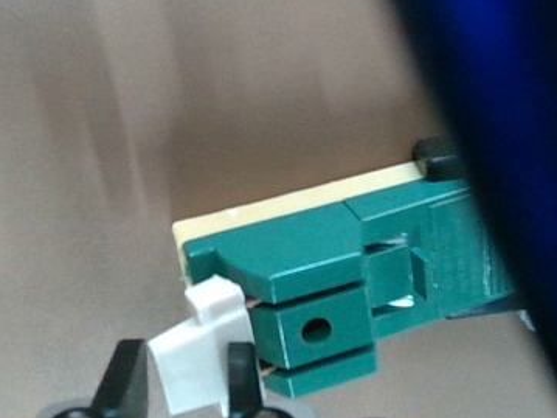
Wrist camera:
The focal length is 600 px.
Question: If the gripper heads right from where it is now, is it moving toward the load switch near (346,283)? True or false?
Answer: True.

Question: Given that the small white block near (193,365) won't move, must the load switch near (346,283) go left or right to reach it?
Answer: Left.

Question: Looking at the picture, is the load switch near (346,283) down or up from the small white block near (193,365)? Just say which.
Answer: Up.

